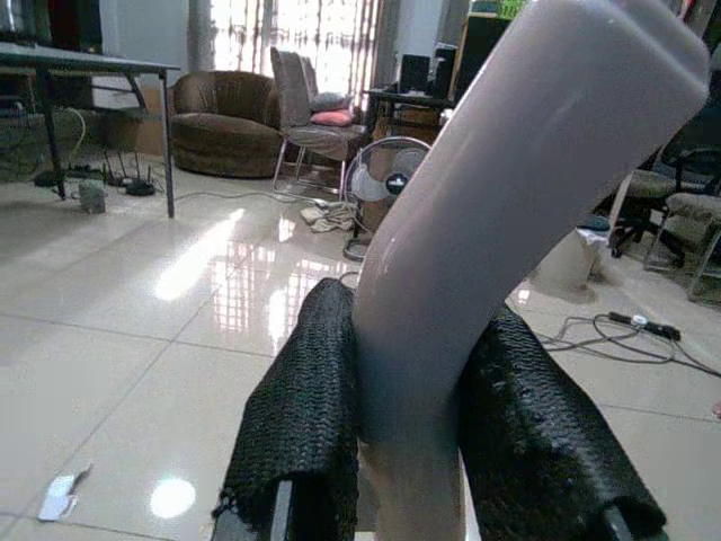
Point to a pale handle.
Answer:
[507, 225]
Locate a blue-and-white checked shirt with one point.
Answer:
No blue-and-white checked shirt in this image
